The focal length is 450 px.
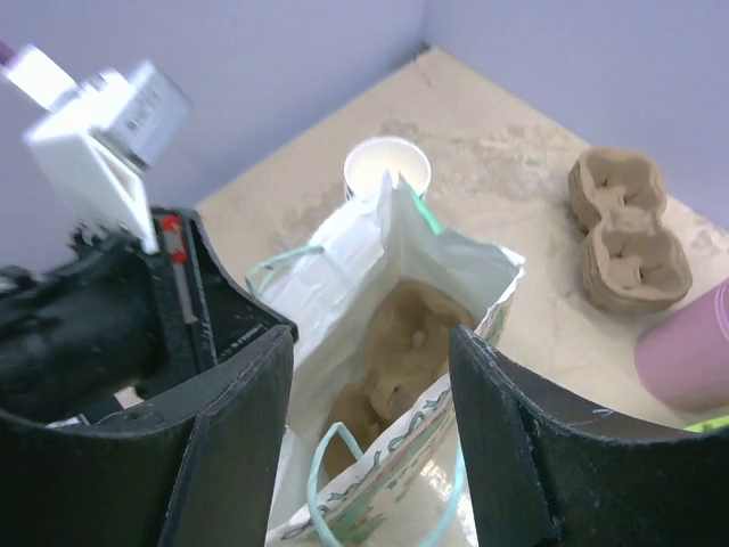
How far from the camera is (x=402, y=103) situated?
702mm

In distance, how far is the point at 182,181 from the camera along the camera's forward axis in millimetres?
606

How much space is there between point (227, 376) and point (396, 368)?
1.076 feet

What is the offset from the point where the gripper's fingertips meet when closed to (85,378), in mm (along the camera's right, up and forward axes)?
(-111, -21, 24)

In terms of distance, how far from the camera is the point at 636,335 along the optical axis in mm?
530

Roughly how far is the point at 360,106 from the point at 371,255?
45.3 cm

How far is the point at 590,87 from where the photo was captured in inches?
24.28

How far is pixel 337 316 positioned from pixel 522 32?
21.79 inches

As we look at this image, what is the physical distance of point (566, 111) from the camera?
2.185 feet

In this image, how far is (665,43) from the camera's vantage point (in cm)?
51.8

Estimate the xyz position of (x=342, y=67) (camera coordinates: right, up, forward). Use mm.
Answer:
(-48, 328, 688)

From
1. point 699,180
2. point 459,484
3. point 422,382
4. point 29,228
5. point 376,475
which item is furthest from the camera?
point 699,180

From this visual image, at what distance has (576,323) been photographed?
1.761 feet

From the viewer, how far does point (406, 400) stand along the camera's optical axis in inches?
15.74

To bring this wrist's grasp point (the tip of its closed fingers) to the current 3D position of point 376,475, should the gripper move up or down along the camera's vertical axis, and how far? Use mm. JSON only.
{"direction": "down", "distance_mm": 87}

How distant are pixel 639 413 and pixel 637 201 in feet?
0.854

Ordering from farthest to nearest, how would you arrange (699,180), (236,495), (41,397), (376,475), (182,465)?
1. (699,180)
2. (376,475)
3. (41,397)
4. (236,495)
5. (182,465)

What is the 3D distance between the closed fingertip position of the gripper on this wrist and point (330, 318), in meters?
0.169

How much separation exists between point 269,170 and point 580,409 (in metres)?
0.615

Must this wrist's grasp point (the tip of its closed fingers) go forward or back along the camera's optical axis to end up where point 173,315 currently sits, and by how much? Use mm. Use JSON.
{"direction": "forward", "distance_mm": 42}

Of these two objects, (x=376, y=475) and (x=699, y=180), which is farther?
(x=699, y=180)

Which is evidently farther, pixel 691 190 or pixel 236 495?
pixel 691 190

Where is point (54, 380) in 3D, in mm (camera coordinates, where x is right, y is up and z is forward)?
(-118, -37, 164)

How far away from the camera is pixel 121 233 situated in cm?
18.7

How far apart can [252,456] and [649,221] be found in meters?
0.559

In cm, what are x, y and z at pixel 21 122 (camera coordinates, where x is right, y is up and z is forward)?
(-33.6, 15.1, 42.2)

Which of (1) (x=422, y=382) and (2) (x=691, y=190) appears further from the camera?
(2) (x=691, y=190)
